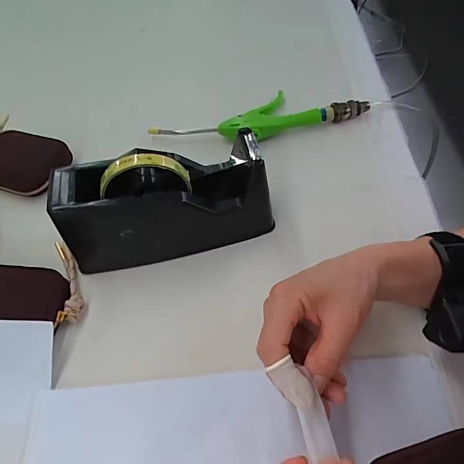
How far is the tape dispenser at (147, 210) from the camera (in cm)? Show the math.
Edges: (51, 221), (267, 179)
Physical size ≈ 21.3 cm
Size in pixels = √((267 − 51)² + (221 − 179)²) = 220 px
Focal length ≈ 380 px
Depth = focal length × physical size / size in pixels = 380 × 21.3 / 220 = 36.8 cm
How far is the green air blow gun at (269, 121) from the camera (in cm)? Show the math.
Edges: (148, 132), (369, 102)
Physical size ≈ 28.9 cm
Size in pixels = √((369 − 148)² + (132 − 102)²) = 223 px
Depth = focal length × physical size / size in pixels = 380 × 28.9 / 223 = 49.2 cm
